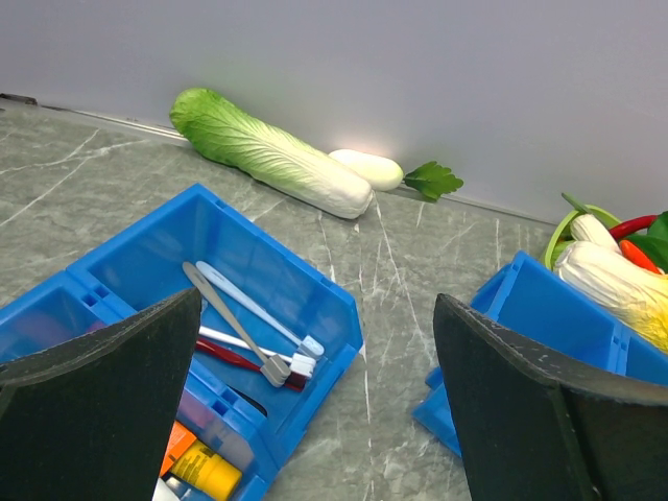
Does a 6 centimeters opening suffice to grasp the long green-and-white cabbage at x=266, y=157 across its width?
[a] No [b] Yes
a
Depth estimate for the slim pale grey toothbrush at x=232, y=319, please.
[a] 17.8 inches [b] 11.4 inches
a
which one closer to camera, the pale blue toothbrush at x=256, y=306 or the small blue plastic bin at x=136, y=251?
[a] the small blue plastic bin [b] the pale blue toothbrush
a
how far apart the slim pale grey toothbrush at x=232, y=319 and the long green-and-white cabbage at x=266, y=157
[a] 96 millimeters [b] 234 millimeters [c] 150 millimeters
b
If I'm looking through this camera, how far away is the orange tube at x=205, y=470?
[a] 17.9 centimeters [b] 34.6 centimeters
b
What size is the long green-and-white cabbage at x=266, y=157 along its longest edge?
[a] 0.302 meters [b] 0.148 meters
a
